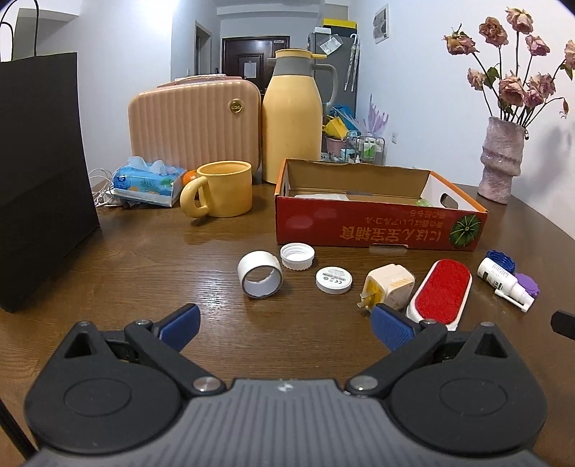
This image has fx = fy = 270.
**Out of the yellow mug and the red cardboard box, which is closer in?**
the red cardboard box

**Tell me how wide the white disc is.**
41 millimetres

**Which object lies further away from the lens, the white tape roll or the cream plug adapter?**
the white tape roll

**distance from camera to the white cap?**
321 millimetres

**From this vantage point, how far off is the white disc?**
285 millimetres

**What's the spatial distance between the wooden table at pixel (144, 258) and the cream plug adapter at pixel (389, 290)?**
304 millimetres

